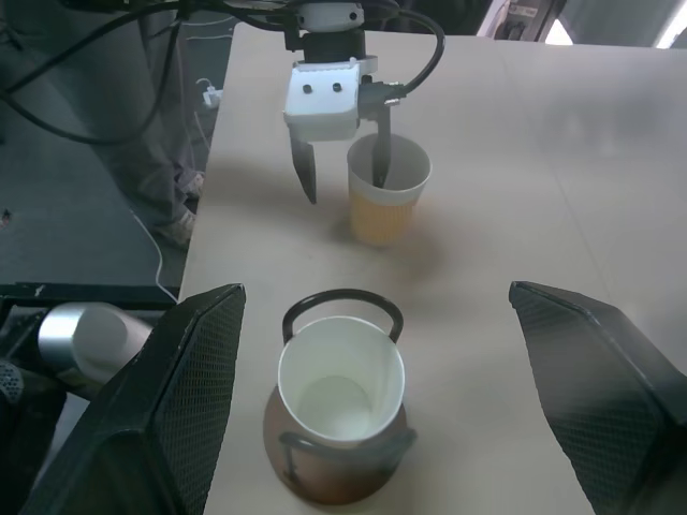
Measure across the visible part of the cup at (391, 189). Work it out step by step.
Physical size ≈ 6.1 cm
Edges: (349, 189), (422, 189)
Size in the image = 422 - 349 = 73 px
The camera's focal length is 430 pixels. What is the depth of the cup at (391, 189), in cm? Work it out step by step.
Distance = focal length · physical size / size in the image = 430 · 6.1 / 73 = 35.9 cm
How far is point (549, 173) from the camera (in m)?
0.484
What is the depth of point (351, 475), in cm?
28.6
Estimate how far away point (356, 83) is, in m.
0.279
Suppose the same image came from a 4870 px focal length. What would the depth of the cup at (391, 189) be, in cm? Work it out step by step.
Distance = focal length · physical size / size in the image = 4870 · 6.1 / 73 = 406.9 cm
